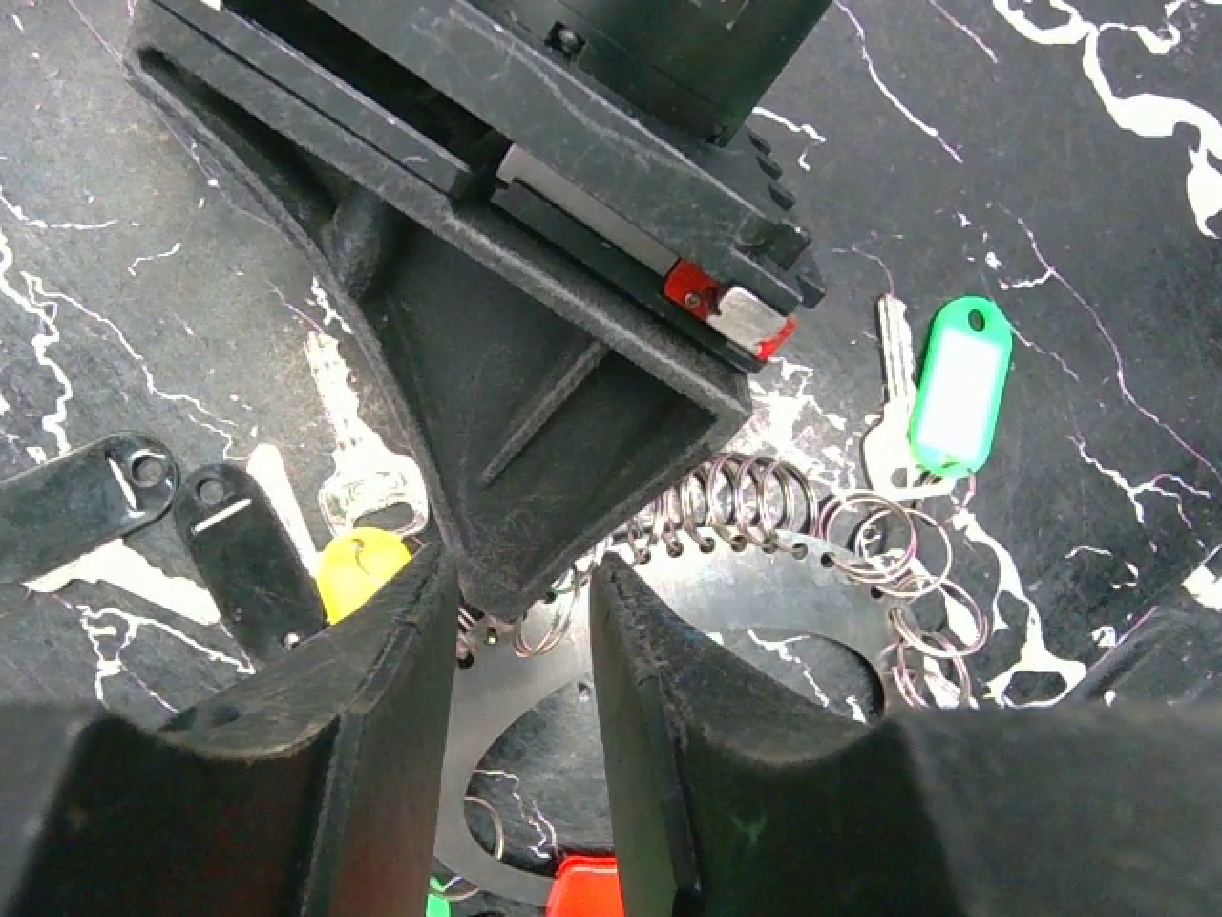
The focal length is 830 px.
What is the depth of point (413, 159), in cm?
10.7
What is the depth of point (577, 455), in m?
0.145
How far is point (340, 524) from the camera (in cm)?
19.5
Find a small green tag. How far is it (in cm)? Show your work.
Pixel: (972, 335)
Edge pixels: (942, 477), (980, 299)
Size in the image = √((980 − 942)² + (477 − 299)²) = 182 px
True size ≈ 4.8 cm
Distance from the camera = focal length × true size / size in the image = 830 × 4.8 / 182 = 21.9 cm
